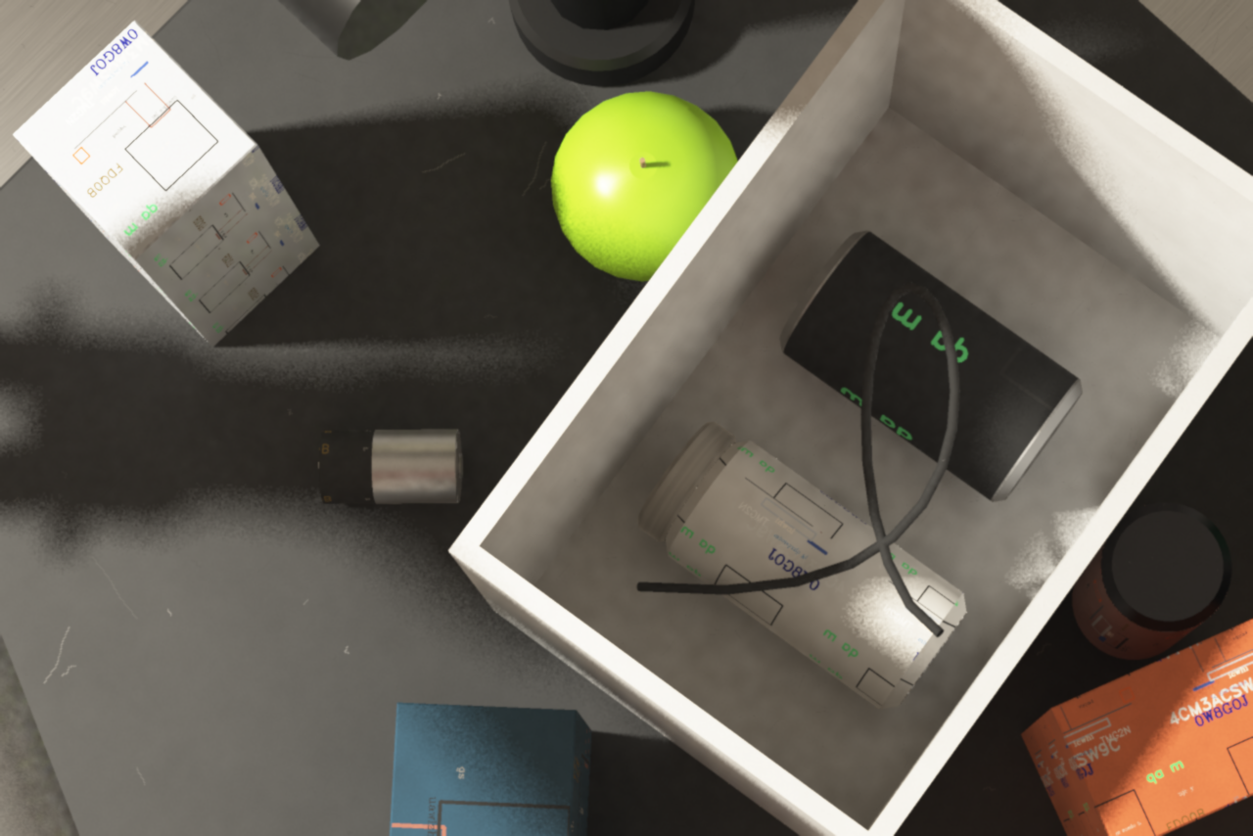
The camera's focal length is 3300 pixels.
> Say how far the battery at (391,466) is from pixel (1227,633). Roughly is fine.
0.4 m
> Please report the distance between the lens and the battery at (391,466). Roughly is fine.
1.5 m
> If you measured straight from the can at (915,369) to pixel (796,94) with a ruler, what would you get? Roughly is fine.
0.2 m
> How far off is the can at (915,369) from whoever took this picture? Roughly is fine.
1.4 m
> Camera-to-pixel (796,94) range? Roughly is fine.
1.3 m
